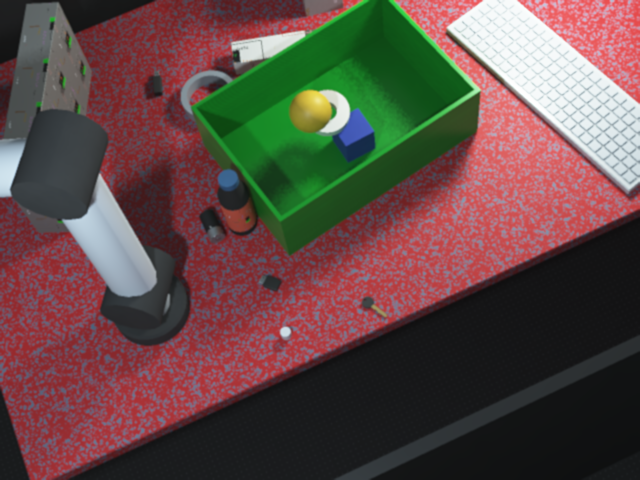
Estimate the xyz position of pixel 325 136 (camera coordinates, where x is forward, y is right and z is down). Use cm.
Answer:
(174.9, 0.9, -17.4)

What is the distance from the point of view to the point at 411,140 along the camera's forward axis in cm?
161.0

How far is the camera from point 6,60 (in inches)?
76.63

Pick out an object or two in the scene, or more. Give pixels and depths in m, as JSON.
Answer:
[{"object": "bottle", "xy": [236, 204], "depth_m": 1.591}, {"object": "ball", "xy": [310, 111], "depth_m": 1.608}]

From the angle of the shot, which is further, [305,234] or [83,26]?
[83,26]

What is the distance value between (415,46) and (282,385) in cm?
87.3

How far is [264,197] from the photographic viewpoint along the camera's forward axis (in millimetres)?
1573

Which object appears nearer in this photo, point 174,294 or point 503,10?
point 174,294

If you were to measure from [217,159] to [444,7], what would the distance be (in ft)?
1.633

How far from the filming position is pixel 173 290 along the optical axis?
1612 millimetres

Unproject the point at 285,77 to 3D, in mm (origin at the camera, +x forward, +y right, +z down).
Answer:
(1744, -58, -273)

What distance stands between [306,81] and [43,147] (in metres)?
0.685

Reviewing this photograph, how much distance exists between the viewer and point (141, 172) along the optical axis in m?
1.754

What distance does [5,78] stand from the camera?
1869 mm

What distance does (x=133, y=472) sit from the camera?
2217mm

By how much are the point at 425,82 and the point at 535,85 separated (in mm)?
185

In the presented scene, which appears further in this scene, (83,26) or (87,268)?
(83,26)

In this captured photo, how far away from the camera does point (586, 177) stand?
5.490 ft
